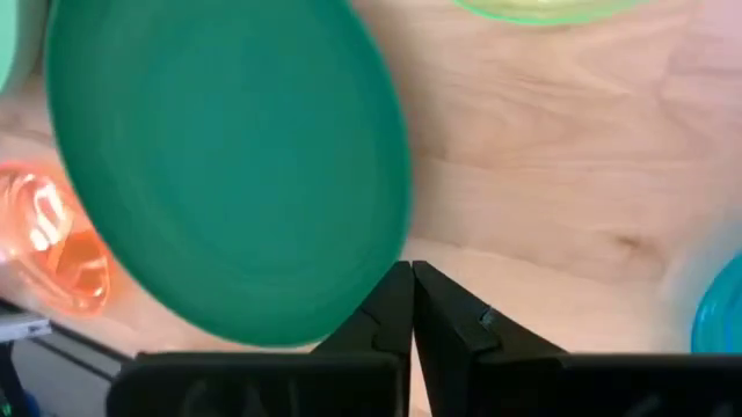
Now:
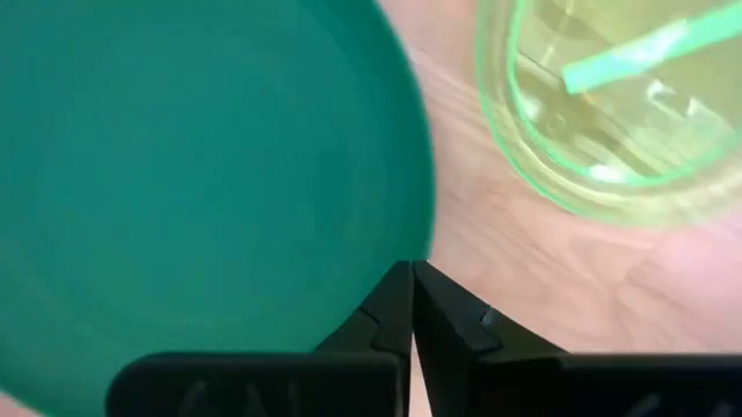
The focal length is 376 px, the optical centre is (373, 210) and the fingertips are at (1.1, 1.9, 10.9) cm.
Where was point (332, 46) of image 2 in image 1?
out of view
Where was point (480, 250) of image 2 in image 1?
[485, 110]
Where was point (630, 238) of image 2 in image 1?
[651, 21]
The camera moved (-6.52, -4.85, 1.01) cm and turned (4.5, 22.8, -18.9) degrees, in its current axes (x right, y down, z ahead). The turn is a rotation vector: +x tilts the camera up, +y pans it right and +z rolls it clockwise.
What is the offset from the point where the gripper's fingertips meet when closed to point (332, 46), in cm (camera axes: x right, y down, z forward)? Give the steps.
In image 1: out of view, so can't triangulate
Estimated depth ≈ 17.7 cm
Right of the camera = (x - centre x) * depth / focal length = (332 - 373) * 17.7 / 376 = -1.9 cm
Down from the camera = (y - centre y) * depth / focal length = (46 - 210) * 17.7 / 376 = -7.7 cm
From the fingertips = (right, down, depth) - fingertips = (-1.9, -7.7, 17.7) - (1.1, 1.9, 10.9) = (-3.0, -9.6, 6.8) cm
Between the fingers? no
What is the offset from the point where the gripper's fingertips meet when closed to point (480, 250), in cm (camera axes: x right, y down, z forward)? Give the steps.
In image 1: (485, 110)
Lens distortion: small
Without the rotation = (485, 110) rotated by (-4.5, -22.8, 18.9) degrees = (354, 160)
Shift in x = 354 - 480 = -126 px
Pixels from centre = 354 - 373 = -19 px
Depth = (focal length * move right - pixels from centre * move ahead) / shift = (376 * (-6.52) - (-19) * 1.01) / (-126) = (-2451.52 - (-19.19)) / (-126) = -2432.33 / (-126) = 19.3 cm
Right of the camera = (x - centre x) * depth / focal length = (480 - 373) * 19.3 / 376 = 5.5 cm
Down from the camera = (y - centre y) * depth / focal length = (250 - 210) * 19.3 / 376 = 2.1 cm
From the fingertips = (right, down, depth) - fingertips = (5.5, 2.1, 19.3) - (1.1, 1.9, 10.9) = (4.4, 0.2, 8.4) cm
Between the fingers? no
